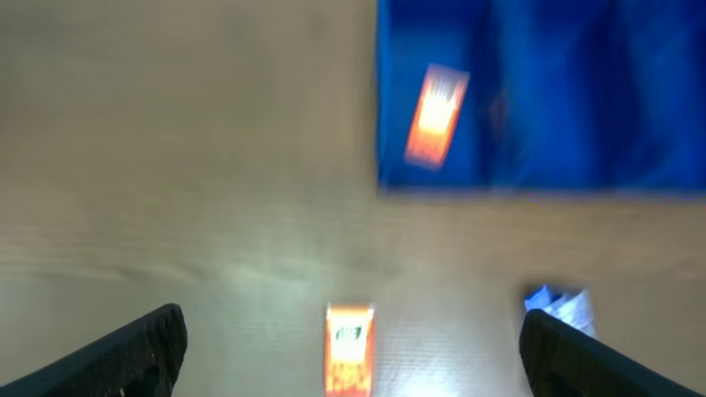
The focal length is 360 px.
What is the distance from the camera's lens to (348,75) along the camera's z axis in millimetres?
338

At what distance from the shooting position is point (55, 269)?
0.302 metres

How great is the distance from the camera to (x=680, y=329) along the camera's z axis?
279 mm

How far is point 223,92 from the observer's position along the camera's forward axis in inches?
13.29

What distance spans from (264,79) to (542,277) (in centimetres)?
30.0

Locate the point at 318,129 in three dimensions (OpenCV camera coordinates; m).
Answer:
(-0.024, -0.064, 0.326)

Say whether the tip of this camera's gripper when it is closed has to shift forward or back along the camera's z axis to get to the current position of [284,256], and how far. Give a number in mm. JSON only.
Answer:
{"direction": "forward", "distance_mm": 204}

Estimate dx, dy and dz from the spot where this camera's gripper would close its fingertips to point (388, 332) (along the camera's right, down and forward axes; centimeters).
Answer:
(3.5, 7.0, 18.8)

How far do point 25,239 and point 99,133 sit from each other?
0.110m

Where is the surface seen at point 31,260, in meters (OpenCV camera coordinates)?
(-0.269, 0.053, 0.304)

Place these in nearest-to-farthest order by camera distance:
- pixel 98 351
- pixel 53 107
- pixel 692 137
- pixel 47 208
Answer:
1. pixel 98 351
2. pixel 692 137
3. pixel 47 208
4. pixel 53 107

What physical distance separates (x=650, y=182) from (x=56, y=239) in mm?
484

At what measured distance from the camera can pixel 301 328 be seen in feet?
0.941

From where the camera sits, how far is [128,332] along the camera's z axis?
0.080 m

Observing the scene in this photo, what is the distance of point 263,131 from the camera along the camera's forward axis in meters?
0.327

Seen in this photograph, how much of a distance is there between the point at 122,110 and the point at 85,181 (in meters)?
0.073

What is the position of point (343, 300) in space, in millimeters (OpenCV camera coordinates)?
(-1, 82, 291)

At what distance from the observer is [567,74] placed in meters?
0.326

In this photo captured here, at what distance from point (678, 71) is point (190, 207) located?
40.7 cm

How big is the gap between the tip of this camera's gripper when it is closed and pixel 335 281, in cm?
20.1

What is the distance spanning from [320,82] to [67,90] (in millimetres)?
244

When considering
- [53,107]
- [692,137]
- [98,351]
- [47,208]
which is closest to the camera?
[98,351]

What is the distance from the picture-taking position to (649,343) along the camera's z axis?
0.910 ft

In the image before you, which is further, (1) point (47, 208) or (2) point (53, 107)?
(2) point (53, 107)

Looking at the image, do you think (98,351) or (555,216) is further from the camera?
(555,216)

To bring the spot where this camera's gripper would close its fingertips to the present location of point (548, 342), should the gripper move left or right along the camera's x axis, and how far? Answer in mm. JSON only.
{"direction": "right", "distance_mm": 45}
